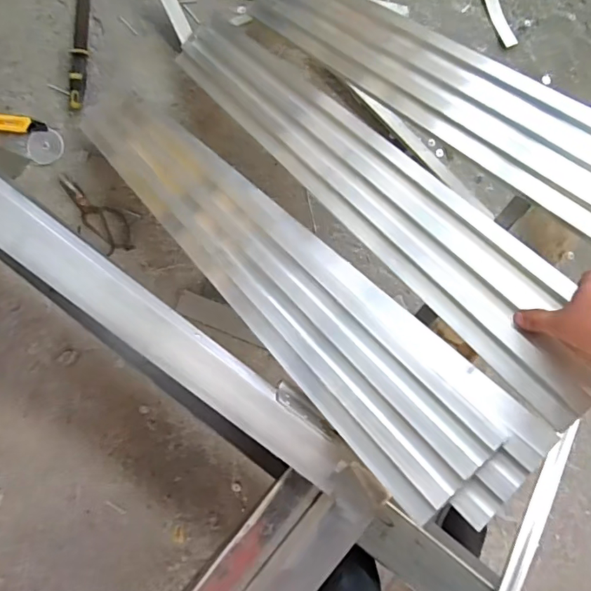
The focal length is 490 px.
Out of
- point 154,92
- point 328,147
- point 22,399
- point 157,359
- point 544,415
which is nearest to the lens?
point 544,415

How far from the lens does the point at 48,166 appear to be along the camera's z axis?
3.356 feet

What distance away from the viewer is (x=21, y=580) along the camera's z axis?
1.074m

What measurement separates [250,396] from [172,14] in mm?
798

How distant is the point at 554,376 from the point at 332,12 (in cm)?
68.9

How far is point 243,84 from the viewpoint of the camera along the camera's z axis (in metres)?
0.857

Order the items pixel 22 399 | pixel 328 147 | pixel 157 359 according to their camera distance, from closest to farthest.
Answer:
pixel 157 359
pixel 328 147
pixel 22 399

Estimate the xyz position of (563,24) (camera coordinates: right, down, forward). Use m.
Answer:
(0.576, -0.580, 1.001)

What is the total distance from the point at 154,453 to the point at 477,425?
77.5cm

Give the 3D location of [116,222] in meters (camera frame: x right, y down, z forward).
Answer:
(-0.373, -0.154, 1.012)

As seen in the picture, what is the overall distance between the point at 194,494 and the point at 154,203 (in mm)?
657

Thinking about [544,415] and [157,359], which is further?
[157,359]

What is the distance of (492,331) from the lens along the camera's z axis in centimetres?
54.9

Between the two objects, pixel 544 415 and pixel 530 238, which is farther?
pixel 530 238

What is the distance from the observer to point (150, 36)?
3.221 feet

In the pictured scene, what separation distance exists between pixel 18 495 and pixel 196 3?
1082 mm

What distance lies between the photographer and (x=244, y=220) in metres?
0.709

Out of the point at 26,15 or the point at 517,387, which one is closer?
the point at 517,387

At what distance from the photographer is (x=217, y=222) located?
730mm

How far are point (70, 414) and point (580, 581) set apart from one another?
1.208 metres

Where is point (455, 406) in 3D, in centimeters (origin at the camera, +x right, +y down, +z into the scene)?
(16.6, 11.4, 50.7)

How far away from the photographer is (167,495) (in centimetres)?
107.5

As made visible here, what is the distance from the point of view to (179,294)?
102.5cm
